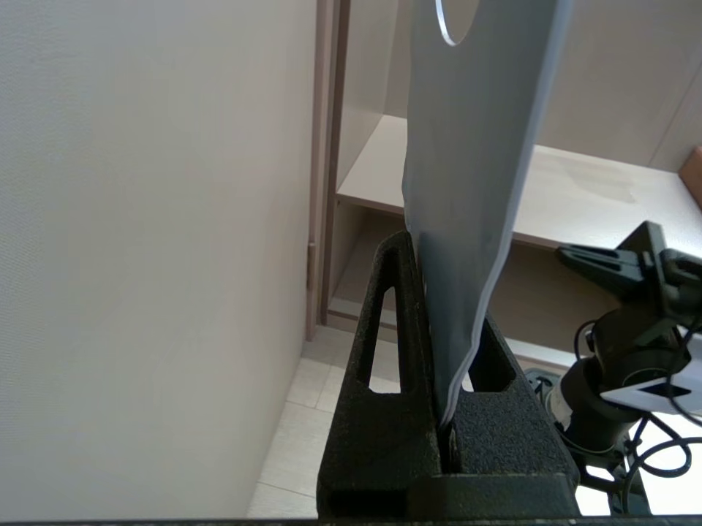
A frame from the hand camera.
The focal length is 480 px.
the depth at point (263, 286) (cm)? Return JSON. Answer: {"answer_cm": 76.4}
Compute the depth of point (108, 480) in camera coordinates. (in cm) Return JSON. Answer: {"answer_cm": 42.7}
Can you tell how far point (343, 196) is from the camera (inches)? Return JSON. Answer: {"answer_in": 41.9}
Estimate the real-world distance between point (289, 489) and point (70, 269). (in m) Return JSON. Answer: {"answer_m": 0.790}
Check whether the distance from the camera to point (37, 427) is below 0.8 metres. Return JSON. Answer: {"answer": true}
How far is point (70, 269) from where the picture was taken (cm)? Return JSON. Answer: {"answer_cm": 32.6}
